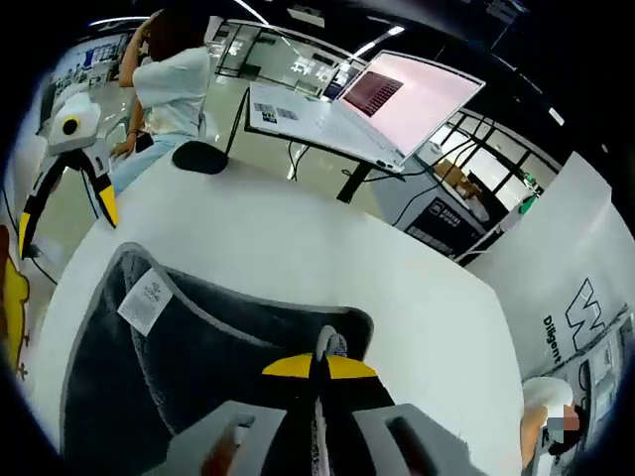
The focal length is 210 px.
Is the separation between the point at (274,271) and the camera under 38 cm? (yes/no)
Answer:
Yes
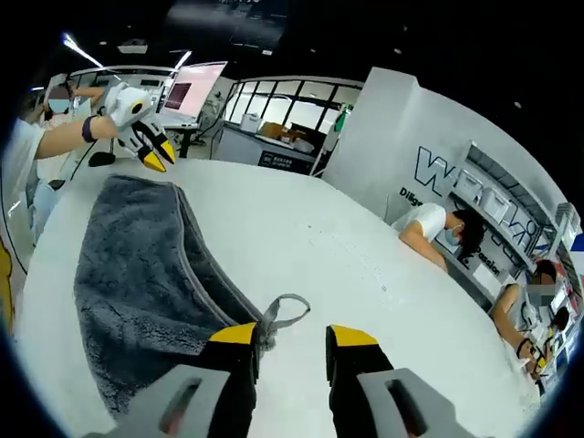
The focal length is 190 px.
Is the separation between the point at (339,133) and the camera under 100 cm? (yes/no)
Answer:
No
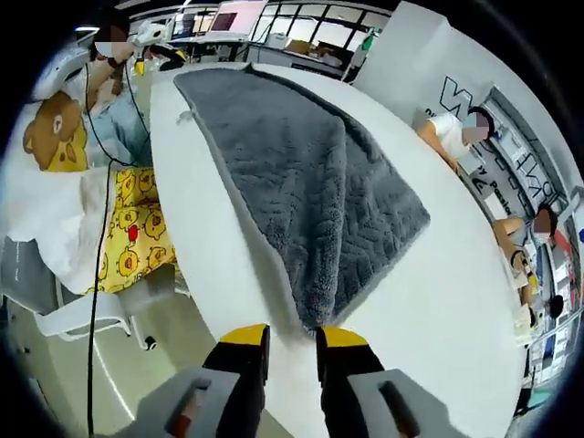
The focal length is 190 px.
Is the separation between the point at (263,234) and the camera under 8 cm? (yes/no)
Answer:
No
